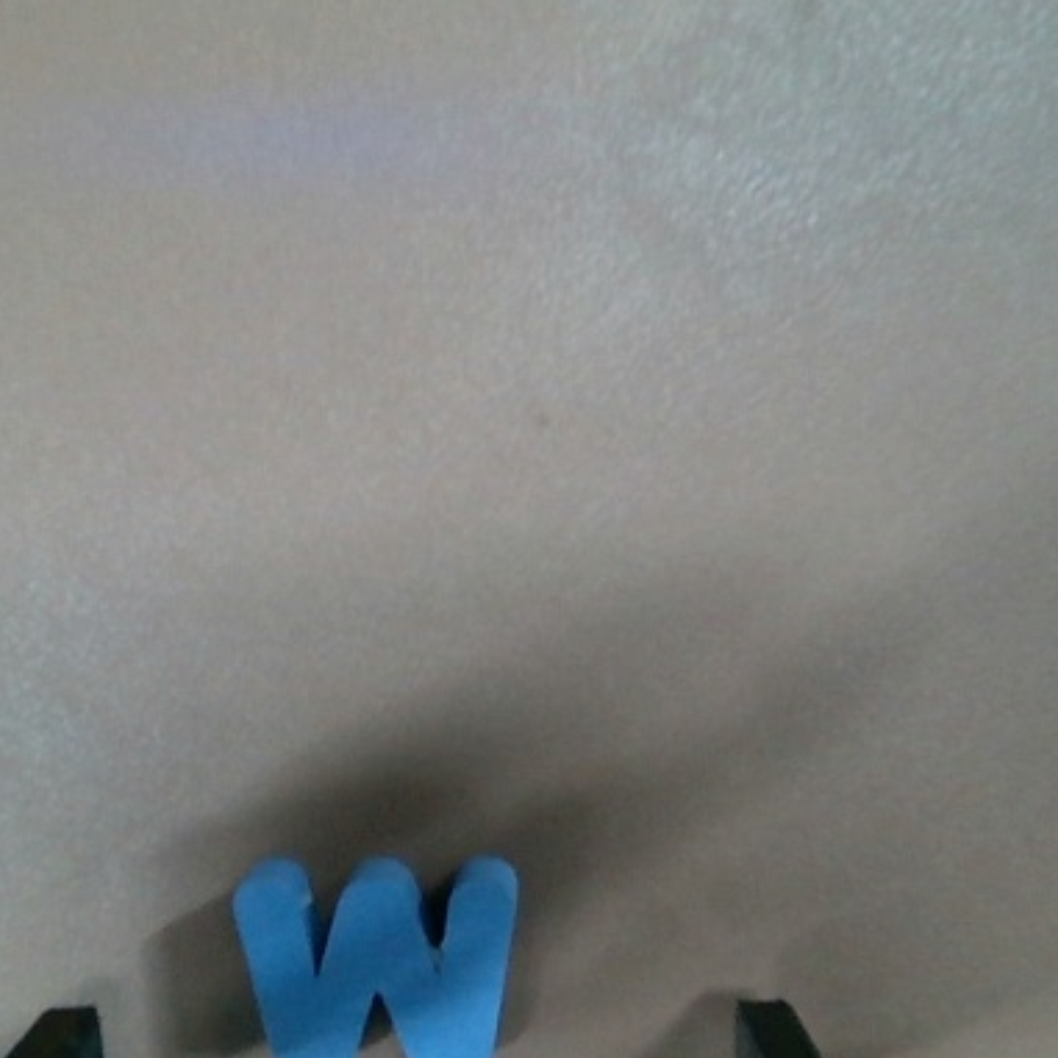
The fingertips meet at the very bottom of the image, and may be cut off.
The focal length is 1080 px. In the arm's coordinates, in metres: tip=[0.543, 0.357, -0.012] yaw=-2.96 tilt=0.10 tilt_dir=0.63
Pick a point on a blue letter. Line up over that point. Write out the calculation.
Blue letter: at (315, 995)
Going straight down, the gripper lands at: (420, 1017)
Error right in the image ≈ -0.012 m
Error up in the image ≈ 0.012 m
Image right, in the arm's axes = (cos(yaw), sin(yaw)) = (cos(-2.96), sin(-2.96)) = (-0.984, -0.181)
Image up, in the arm's axes = (-sin(yaw), cos(yaw)) = (0.181, -0.984)
Move = error right · image right + error up · image up = -0.012 · (-0.984, -0.181) + 0.012 · (0.181, -0.984) = (0.014, -0.010) m
Goal = tip + move = (0.543, 0.357) + (0.014, -0.010) = (0.557, 0.347) m
Distance to move = √(0.014² + (-0.010)²) = 0.017 m
Lined up to begin with (within 0.02 m)? 0.017 < 0.02, so yes
